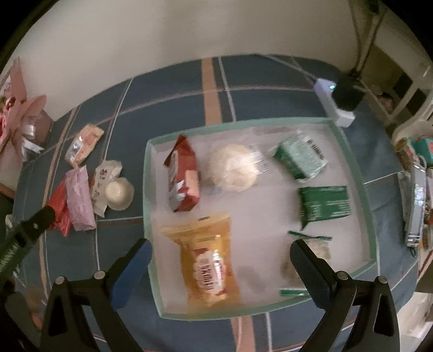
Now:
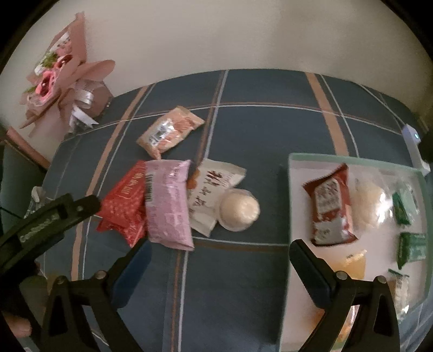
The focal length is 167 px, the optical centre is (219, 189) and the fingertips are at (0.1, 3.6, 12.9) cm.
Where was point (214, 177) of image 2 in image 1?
[103, 173]
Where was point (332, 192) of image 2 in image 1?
[174, 163]
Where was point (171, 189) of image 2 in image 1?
[76, 188]
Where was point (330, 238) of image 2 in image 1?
[174, 202]
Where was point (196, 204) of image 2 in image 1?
[95, 195]
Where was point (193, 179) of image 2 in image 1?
[93, 178]
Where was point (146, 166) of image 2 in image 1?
[66, 176]
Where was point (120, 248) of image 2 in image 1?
[63, 242]
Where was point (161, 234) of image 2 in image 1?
[75, 220]
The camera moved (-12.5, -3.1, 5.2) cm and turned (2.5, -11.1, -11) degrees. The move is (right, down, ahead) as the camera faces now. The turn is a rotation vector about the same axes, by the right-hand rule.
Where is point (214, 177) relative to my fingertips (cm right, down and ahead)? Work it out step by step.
Same point in image 1: (103, 173)
Lens distortion: too large to triangulate
Estimated depth ~ 19.6 cm
Right of the camera = (x - centre x) * depth / focal length = (214 - 219) * 19.6 / 167 = -0.6 cm
Down from the camera = (y - centre y) * depth / focal length = (177 - 189) * 19.6 / 167 = -1.4 cm
Offset = (right, down, depth) - fingertips = (-0.6, -1.4, 19.6) - (0.1, 3.6, 12.9) = (-0.7, -5.0, 6.7) cm
Is that point where the fingertips would close? no
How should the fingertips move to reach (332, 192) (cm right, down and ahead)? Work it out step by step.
Same point in image 1: (174, 163)
Lens distortion: too large to triangulate
Estimated depth ~ 14.1 cm
Right of the camera ~ 11.6 cm
Down from the camera ~ 0.3 cm
Offset = (right, down, depth) - fingertips = (11.6, 0.3, 14.1) - (0.1, 3.6, 12.9) = (11.5, -3.3, 1.2) cm
Is that point where the fingertips would close? no
